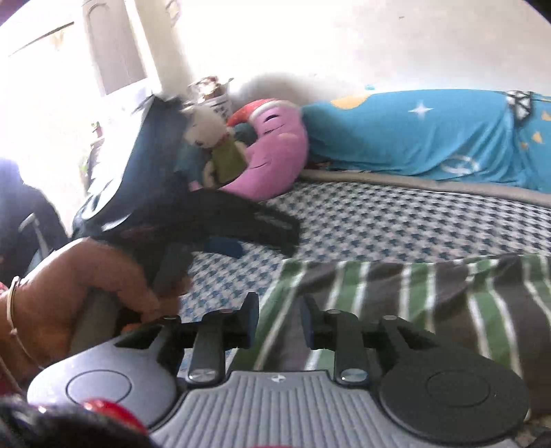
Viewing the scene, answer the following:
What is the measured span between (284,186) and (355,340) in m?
0.481

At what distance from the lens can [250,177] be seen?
1.721 feet

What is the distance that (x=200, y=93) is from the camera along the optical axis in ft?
2.510

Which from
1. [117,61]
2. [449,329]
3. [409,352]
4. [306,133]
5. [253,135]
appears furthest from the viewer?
[117,61]

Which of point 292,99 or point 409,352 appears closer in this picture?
point 409,352

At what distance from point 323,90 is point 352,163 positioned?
25.1 cm

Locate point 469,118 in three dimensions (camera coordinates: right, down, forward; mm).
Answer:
(334, -213, 319)

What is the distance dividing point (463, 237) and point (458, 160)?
0.620 ft

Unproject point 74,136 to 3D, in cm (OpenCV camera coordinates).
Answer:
(-166.9, -84.5, 147.3)

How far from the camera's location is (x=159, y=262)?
139 mm

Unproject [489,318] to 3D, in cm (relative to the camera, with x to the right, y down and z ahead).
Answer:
(18.5, 6.9, 16.1)

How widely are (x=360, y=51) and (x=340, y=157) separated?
0.920 ft

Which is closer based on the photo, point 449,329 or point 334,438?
point 334,438

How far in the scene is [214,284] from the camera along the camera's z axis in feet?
1.158

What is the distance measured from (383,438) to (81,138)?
2.341 m

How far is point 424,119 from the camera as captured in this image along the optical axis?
15.36 inches

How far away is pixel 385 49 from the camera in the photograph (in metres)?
0.426

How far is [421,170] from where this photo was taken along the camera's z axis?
424mm

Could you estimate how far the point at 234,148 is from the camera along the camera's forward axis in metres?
0.630

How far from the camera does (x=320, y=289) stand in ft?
0.912

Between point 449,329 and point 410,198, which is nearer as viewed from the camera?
point 449,329

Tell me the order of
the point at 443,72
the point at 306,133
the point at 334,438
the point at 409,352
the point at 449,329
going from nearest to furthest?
the point at 334,438 < the point at 409,352 < the point at 449,329 < the point at 443,72 < the point at 306,133

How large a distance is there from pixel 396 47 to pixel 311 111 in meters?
0.277
